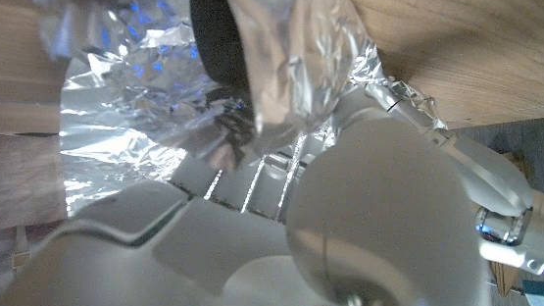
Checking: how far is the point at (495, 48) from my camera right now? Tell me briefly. The estimated depth of the point at (495, 48) from the camera is 6.0in.
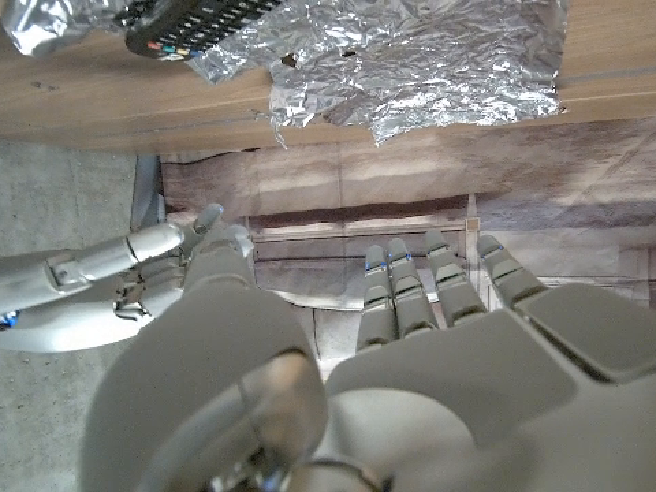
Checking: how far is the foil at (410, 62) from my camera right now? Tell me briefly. The estimated depth of the foil at (410, 62) from the camera is 11.7in.
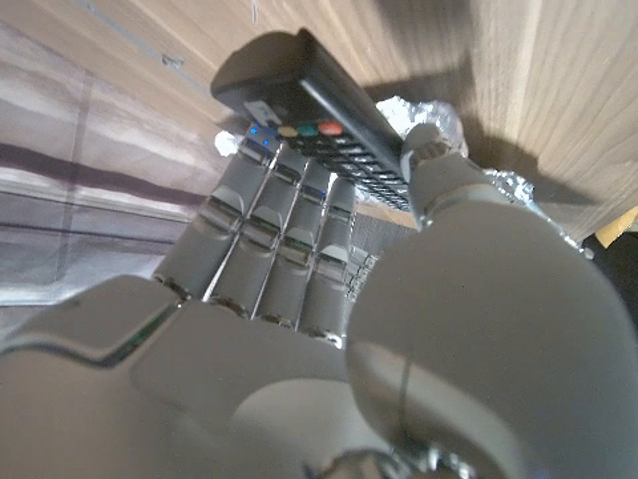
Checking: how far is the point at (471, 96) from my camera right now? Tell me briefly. The estimated depth of the point at (471, 96) from the camera is 9.0in.
